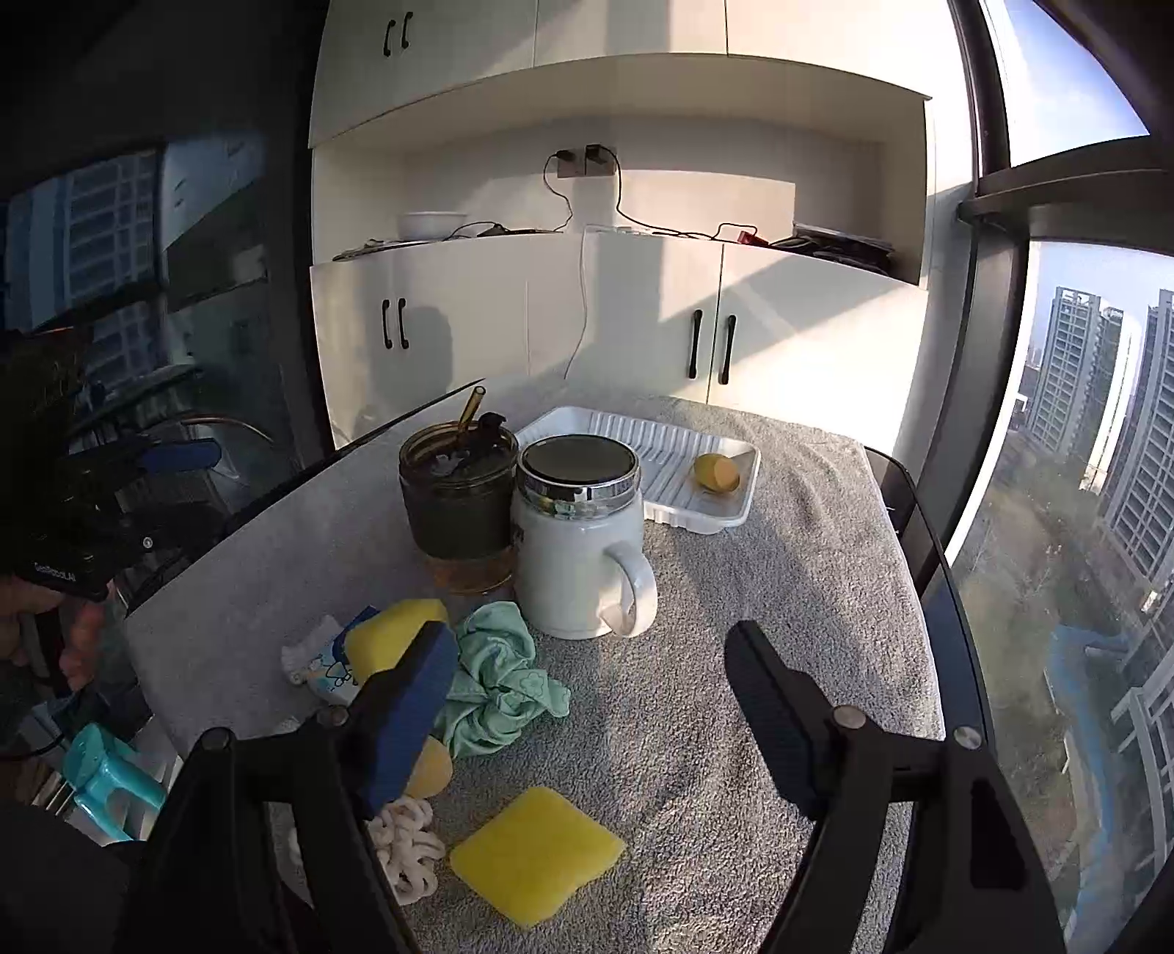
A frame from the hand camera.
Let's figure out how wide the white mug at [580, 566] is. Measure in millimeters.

~81 mm

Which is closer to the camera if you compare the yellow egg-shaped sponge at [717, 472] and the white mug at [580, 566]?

The white mug

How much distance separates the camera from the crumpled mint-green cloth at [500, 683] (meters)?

~0.216 m

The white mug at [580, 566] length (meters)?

~0.139 m

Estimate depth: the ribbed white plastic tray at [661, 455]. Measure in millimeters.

~553 mm

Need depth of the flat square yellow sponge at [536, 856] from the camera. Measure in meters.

~0.156 m

